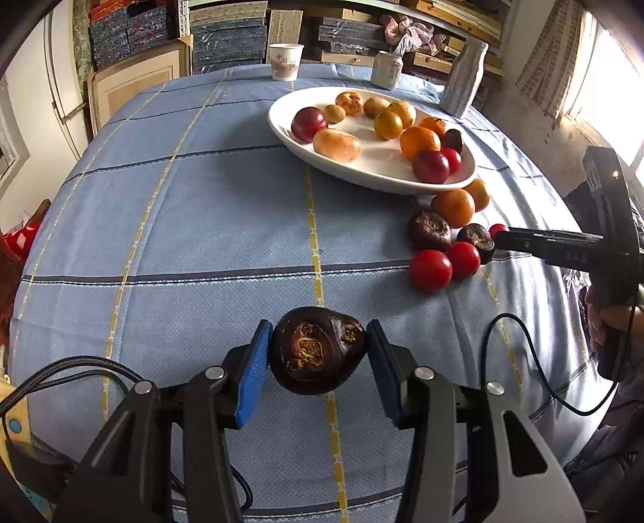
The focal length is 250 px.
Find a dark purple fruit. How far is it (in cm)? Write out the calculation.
Location: (318, 345)
Opposite edges: (271, 337), (356, 366)
Apparent size = √((356 − 271)² + (366 − 337)²) = 90 px
True size ≈ 4.0 cm
Distance from the camera = focal length × true size / apparent size = 250 × 4.0 / 90 = 11.1 cm
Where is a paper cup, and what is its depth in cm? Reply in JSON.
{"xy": [285, 57], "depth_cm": 36.0}
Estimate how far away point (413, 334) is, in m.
0.158
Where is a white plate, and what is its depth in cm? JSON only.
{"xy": [381, 167], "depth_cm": 23.8}
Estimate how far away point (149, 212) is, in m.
0.191
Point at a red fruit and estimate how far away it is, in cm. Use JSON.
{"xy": [430, 269], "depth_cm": 16.1}
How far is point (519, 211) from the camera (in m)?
0.259
